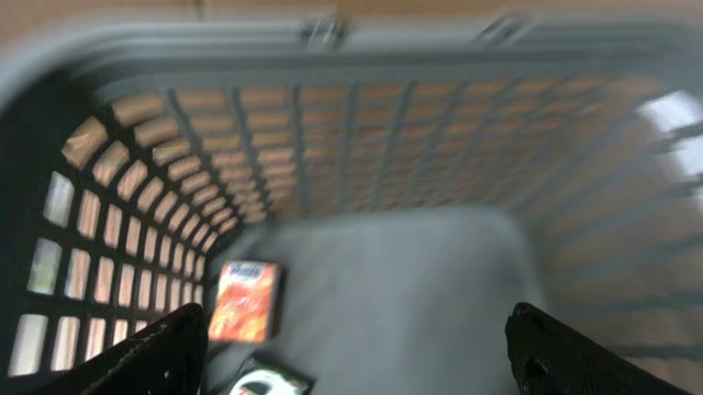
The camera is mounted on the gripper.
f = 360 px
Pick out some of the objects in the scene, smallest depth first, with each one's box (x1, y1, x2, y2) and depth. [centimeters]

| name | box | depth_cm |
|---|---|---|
| gray plastic basket | [0, 14, 703, 393] | 22.7 |
| orange box | [209, 261, 280, 343] | 34.3 |

